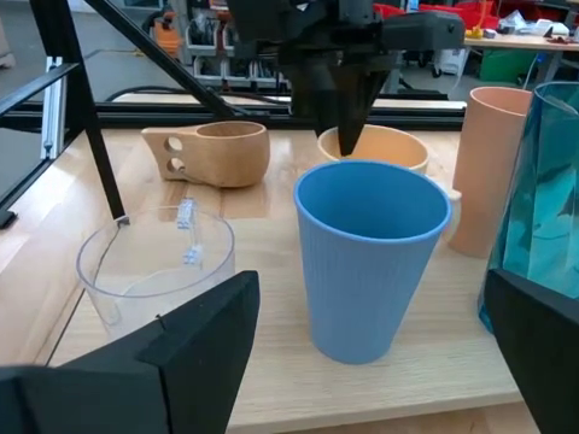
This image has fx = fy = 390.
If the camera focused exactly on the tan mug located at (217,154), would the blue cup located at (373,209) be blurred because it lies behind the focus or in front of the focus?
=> in front of the focus
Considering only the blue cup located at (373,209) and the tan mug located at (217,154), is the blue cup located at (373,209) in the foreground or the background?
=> the foreground
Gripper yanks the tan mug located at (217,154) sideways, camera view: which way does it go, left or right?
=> right
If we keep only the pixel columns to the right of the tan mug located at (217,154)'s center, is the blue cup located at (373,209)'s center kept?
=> yes
